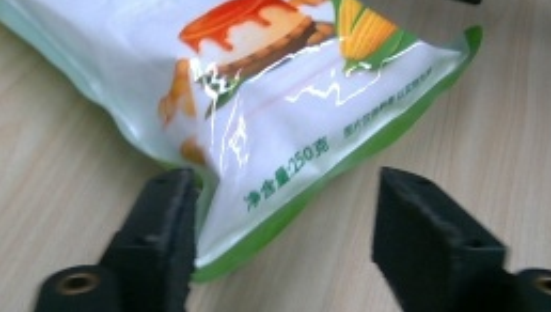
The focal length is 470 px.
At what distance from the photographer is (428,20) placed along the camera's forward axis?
0.248m

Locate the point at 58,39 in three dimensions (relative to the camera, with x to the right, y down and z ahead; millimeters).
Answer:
(-79, -43, 166)

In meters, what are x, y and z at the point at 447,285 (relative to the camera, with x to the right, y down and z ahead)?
(0.026, 0.020, 0.072)

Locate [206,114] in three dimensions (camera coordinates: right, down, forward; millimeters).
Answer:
(-20, -12, 135)

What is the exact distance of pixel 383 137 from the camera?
170mm

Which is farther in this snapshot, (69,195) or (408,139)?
(408,139)

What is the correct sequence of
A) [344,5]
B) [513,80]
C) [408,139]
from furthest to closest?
[513,80] > [408,139] > [344,5]

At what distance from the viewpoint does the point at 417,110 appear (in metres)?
0.179

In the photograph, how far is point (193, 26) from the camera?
0.151m

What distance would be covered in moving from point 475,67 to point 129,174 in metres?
0.171

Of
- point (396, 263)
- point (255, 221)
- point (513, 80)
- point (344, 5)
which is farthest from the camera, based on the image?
point (513, 80)

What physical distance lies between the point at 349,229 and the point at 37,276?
0.107 metres

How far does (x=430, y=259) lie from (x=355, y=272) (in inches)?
3.36

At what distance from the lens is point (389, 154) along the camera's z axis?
19.3 cm

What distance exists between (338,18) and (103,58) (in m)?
0.081

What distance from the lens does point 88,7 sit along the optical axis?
0.161 meters

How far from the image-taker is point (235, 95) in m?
0.139

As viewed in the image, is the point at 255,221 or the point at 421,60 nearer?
the point at 255,221

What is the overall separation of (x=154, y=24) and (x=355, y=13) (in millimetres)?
69

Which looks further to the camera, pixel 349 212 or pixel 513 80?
pixel 513 80

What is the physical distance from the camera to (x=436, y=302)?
76 mm

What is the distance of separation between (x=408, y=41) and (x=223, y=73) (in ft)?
0.231

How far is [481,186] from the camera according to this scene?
191mm
